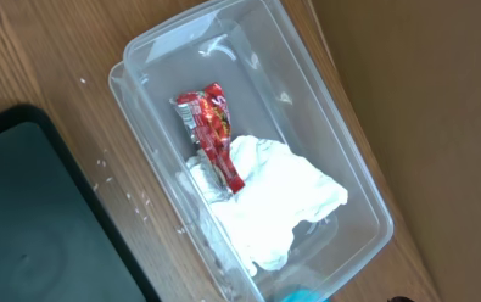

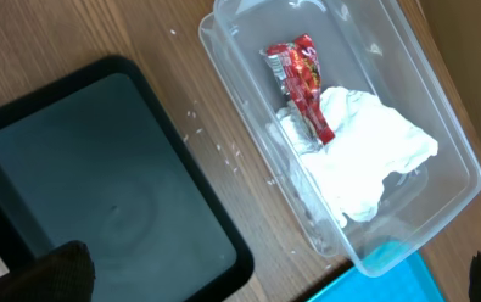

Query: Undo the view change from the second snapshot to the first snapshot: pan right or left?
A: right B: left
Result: B
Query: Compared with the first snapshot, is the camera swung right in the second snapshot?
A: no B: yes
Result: A
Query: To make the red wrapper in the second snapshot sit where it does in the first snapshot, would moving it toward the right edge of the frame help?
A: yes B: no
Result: B
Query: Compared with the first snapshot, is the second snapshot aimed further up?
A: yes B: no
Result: B
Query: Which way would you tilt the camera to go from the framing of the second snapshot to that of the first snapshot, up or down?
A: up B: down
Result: A
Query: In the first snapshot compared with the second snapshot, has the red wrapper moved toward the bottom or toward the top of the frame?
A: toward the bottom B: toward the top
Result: A
